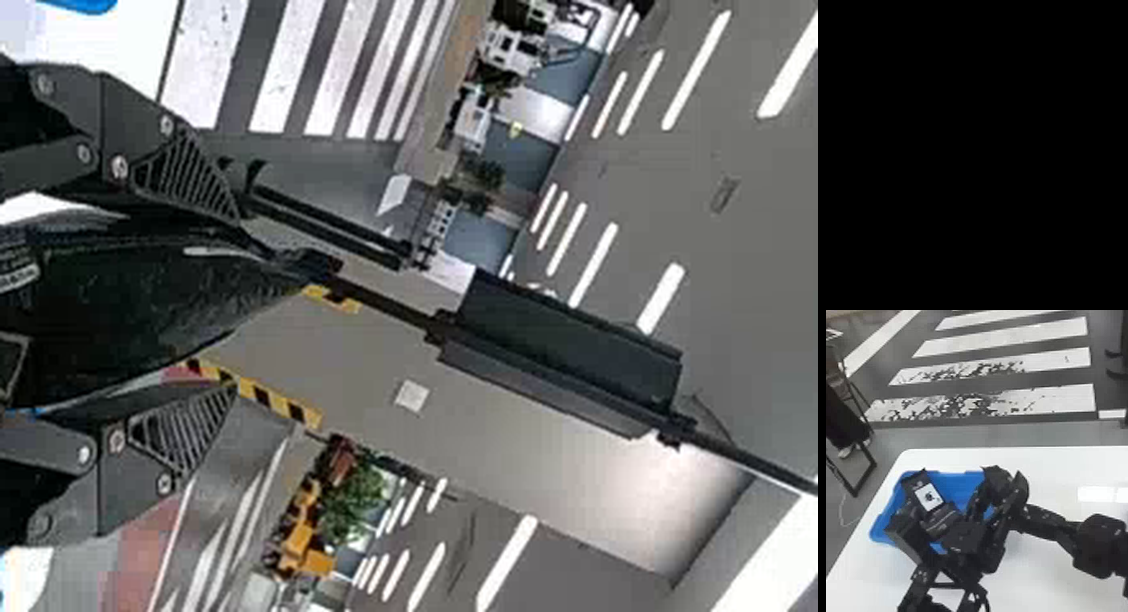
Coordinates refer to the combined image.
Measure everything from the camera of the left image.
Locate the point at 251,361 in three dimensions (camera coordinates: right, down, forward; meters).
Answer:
(-0.729, 0.256, 2.578)

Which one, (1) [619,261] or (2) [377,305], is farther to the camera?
(1) [619,261]

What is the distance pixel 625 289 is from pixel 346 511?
22.316 ft

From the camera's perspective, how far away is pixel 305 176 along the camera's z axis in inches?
134.48

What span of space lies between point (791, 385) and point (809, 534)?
67.1cm

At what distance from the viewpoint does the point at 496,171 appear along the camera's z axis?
11602 millimetres

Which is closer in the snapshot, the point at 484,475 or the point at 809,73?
the point at 484,475

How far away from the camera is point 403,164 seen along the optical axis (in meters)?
6.36

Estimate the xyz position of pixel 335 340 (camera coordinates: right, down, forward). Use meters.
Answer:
(-0.325, 0.155, 2.487)

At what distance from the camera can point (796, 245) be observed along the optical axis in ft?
9.07

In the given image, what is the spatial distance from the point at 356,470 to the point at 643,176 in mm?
6922

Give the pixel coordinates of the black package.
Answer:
(116,302)

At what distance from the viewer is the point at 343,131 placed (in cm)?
377.5

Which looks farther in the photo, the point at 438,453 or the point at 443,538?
the point at 443,538

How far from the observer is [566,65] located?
11106 mm

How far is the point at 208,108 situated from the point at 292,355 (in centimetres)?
110.6

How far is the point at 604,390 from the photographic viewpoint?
5.339 feet

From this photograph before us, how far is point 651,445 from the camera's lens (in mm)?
2385
